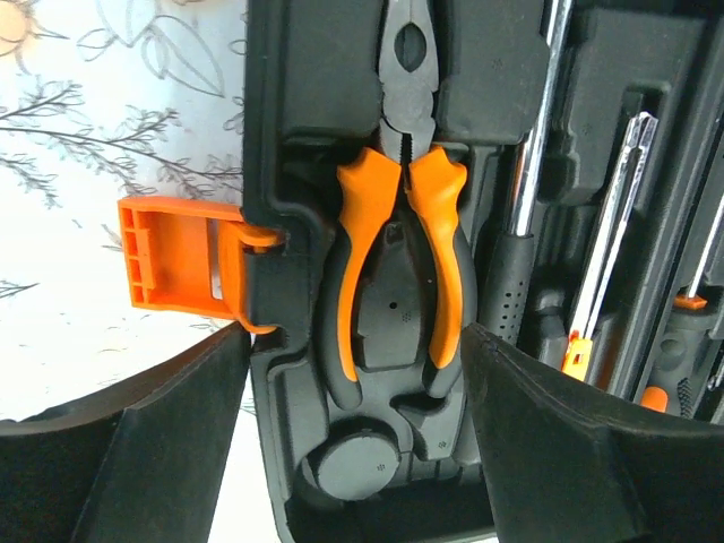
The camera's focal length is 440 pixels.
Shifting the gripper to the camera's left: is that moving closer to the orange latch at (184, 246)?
Yes.
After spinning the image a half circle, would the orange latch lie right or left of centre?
Right.
